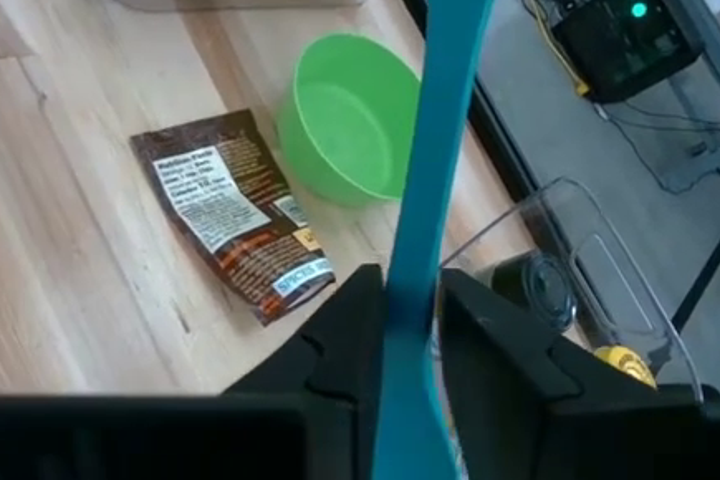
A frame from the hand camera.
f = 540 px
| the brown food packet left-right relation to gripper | left |
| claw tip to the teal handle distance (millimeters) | 18 |
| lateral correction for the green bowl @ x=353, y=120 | left |
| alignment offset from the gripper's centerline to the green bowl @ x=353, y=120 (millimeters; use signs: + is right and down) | (-18, 29) |
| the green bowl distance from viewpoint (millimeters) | 392 |
